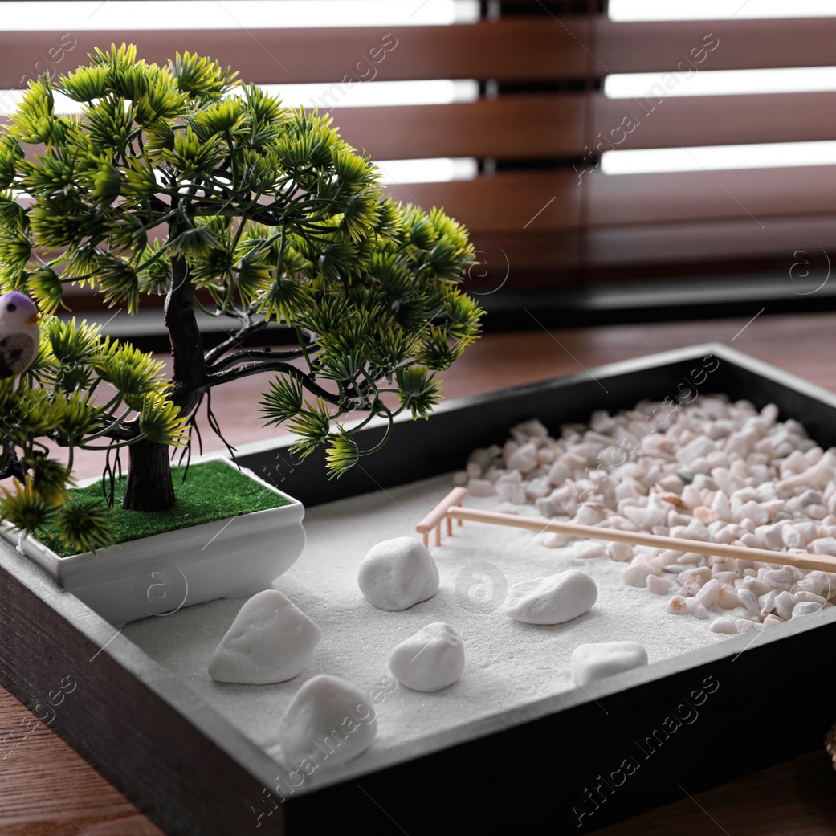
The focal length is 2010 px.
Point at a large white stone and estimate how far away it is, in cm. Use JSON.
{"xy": [265, 642], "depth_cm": 50.9}
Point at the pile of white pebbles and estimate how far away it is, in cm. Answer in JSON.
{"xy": [732, 503], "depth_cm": 62.1}
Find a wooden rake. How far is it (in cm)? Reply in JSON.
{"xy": [616, 535], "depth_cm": 58.4}
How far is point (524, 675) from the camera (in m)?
0.522
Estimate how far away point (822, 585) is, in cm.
56.6
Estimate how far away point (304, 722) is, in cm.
47.4
